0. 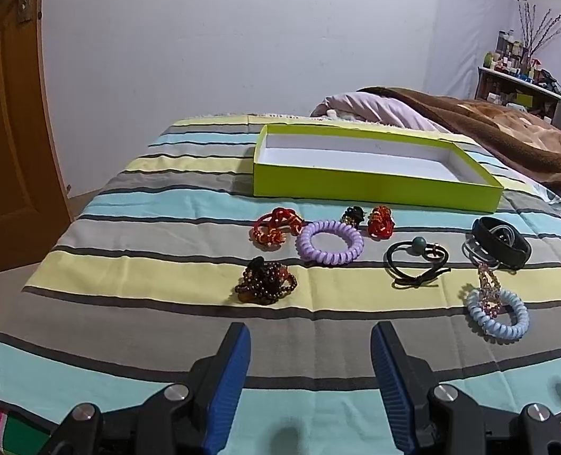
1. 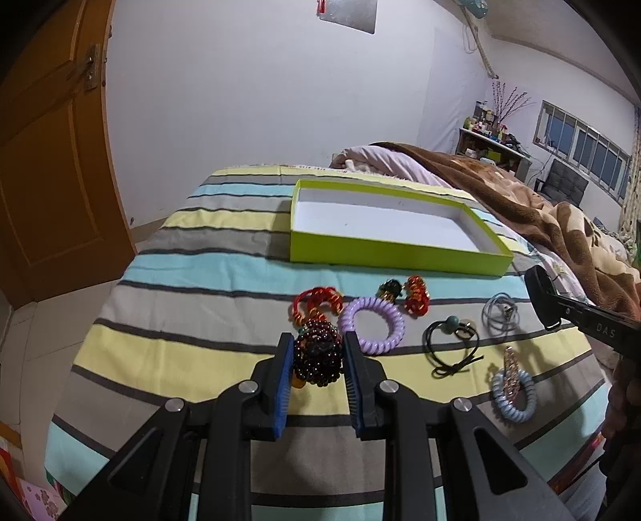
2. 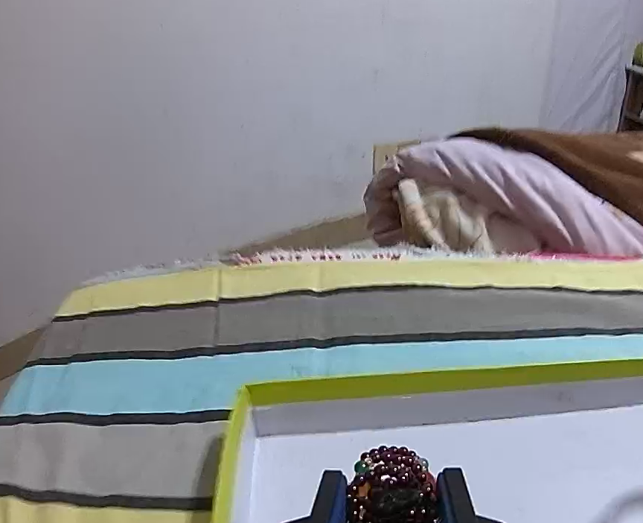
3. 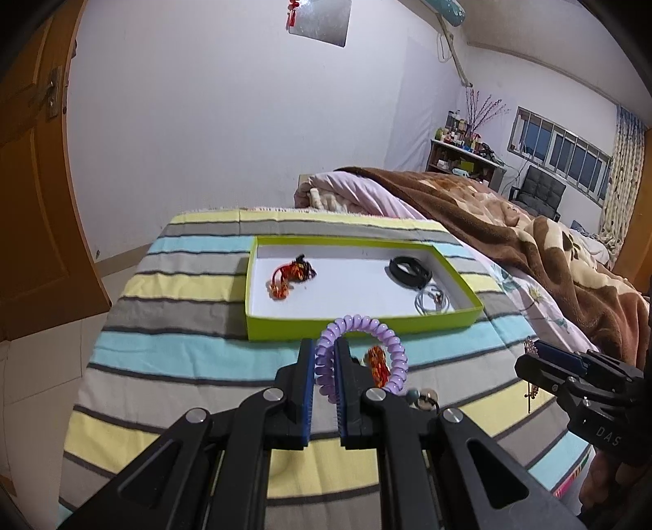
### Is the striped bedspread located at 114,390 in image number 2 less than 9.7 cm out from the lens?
No.

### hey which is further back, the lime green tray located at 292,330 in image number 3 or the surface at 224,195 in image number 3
The surface at 224,195 in image number 3.

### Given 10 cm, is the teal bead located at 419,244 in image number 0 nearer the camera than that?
No.

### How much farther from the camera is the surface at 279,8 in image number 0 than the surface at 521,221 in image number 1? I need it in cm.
65.2 cm.

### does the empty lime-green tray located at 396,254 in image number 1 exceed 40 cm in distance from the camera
No.

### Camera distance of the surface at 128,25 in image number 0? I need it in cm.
~99.6 cm.

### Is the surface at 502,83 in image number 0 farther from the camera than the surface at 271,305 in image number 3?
Yes.

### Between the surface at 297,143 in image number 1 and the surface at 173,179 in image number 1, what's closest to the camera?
The surface at 173,179 in image number 1.

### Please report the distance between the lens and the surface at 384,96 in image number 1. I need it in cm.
~128.1 cm.

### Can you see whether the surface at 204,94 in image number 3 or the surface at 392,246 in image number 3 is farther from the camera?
The surface at 204,94 in image number 3.

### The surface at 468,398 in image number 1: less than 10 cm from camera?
No.

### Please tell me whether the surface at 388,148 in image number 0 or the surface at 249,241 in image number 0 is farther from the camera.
The surface at 388,148 in image number 0.

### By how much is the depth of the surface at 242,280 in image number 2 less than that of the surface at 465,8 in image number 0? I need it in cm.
128.4 cm.

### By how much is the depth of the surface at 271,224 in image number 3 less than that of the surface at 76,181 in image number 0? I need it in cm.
78.2 cm.

